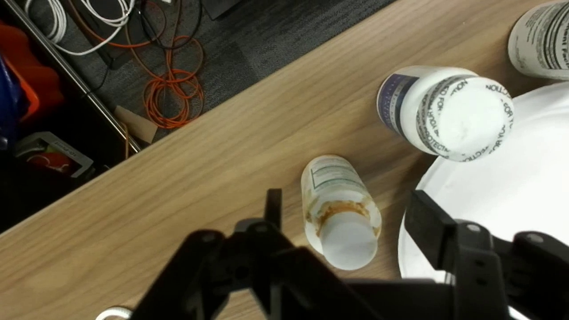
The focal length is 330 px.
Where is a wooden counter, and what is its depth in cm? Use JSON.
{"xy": [178, 213], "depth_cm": 26.2}
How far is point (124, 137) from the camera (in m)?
1.274
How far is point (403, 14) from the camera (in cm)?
21.4
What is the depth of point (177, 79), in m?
1.317
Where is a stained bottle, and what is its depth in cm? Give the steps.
Location: (340, 213)
Edge pixels: (303, 217), (378, 207)
Span in the image = sqrt((378 - 303)^2 + (217 - 207)^2) = 76 px
Physical span ≈ 4.0 cm
Distance from the camera = focal length * physical span / span in the image = 330 * 4.0 / 76 = 17.4 cm
